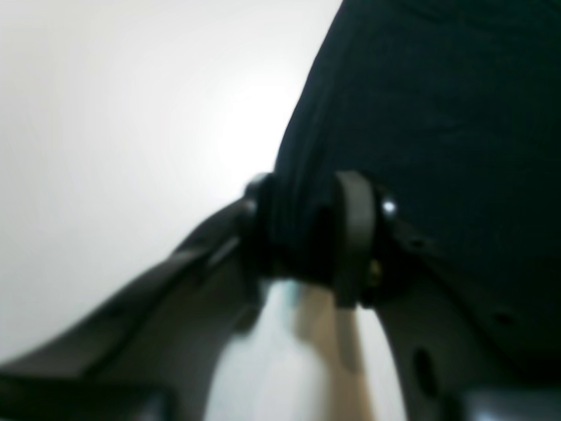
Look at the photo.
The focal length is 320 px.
camera-to-point at column 6, row 112 distance - 12 cm
the point at column 36, row 72 distance to camera - 13 cm
white tabletop position in the image - column 73, row 116
